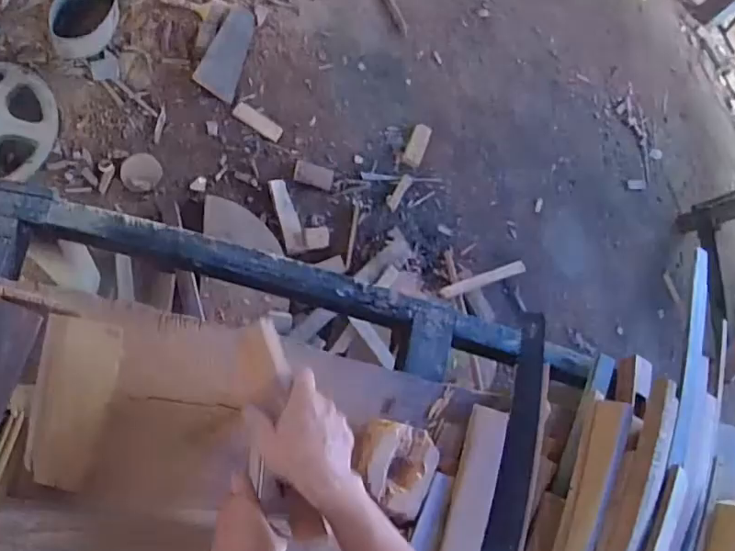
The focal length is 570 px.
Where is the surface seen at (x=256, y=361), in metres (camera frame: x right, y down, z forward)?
(-0.107, 0.083, 0.536)

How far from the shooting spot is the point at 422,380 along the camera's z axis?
2.287ft

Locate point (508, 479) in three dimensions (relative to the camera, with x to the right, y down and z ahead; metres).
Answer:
(0.189, 0.243, 0.664)

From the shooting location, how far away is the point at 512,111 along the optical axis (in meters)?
1.769

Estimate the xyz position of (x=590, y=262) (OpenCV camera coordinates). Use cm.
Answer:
(73.4, -5.6, 173.9)

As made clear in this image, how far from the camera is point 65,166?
1190mm

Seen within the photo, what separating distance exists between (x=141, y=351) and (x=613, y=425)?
1.967ft

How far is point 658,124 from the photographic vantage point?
84.32 inches

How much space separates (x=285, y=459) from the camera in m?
0.471

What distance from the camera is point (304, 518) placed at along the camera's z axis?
1.692 feet

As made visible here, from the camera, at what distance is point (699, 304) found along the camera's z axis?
34.43 inches

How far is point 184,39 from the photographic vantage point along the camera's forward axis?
1371 mm

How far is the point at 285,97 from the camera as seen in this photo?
4.716 ft

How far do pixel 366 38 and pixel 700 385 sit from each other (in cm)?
128.0

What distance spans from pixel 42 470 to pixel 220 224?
887 mm
